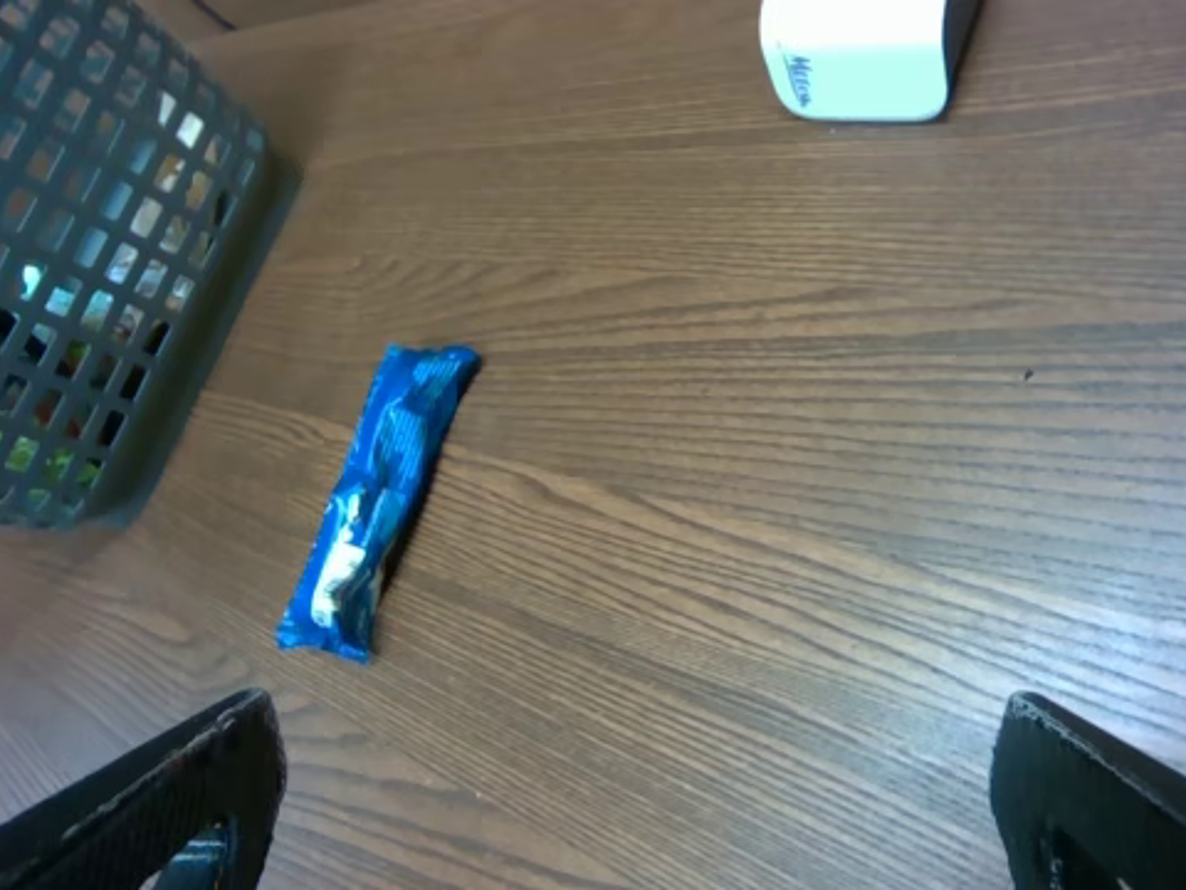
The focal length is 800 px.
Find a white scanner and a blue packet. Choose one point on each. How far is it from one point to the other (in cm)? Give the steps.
White scanner: at (863, 53), depth ≈ 36.5 cm
Blue packet: at (423, 374), depth ≈ 47.5 cm
Difference across the image ≈ 26.8 cm
Depth difference = 47.5 − 36.5 = 11.0 cm
Total distance = √(difference across the image² + depth difference²) = √(26.8² + 11.0²) = 29.0 cm
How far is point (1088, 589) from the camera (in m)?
0.291
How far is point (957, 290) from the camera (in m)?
0.354
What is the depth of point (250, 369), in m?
0.604
